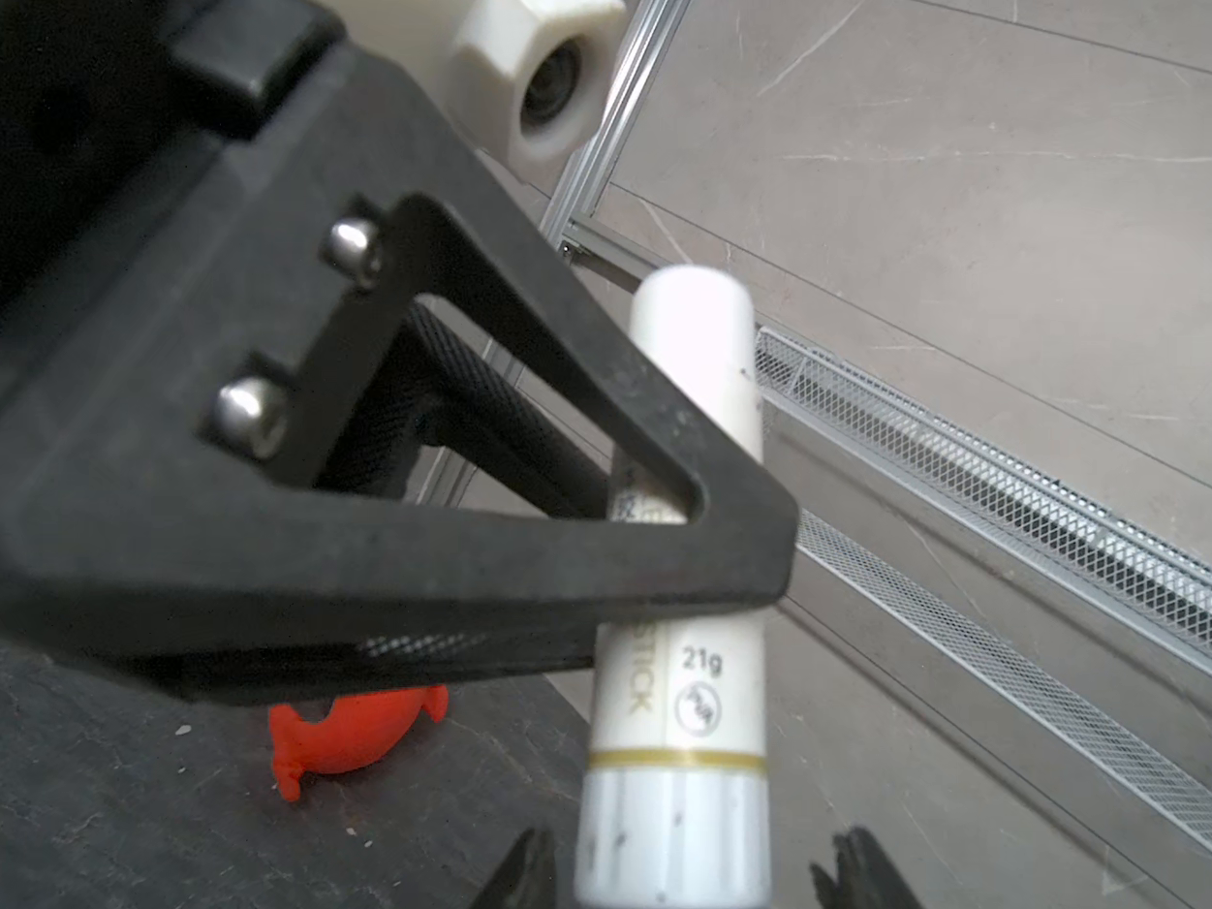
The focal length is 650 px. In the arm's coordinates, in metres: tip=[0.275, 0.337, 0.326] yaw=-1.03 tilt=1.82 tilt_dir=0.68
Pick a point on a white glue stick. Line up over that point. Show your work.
White glue stick: at (672, 807)
Spot straight below the gripper: (692, 856)
Offset right in the image ~ -0.010 m
Offset up in the image ~ -0.010 m (measured parallel to the ground, though from here the point appears above the landing spot)
Image right, in the arm's axes = (cos(yaw), sin(yaw)) = (cos(-1.03), sin(-1.03)) = (0.515, -0.857)
Image up, in the arm's axes = (-sin(yaw), cos(yaw)) = (0.857, 0.515)
Move = offset right * image right + offset up * image up = -0.010 * (0.515, -0.857) + (-0.010) * (0.857, 0.515) = (-0.014, 0.003) m
Target = tip + move = (0.275, 0.337) + (-0.014, 0.003) = (0.261, 0.340) m
Length of the move = sqrt((-0.014)**2 + 0.003**2) = 0.014 m
Already lined up (within 0.02 m)? 0.014 < 0.02, so yes
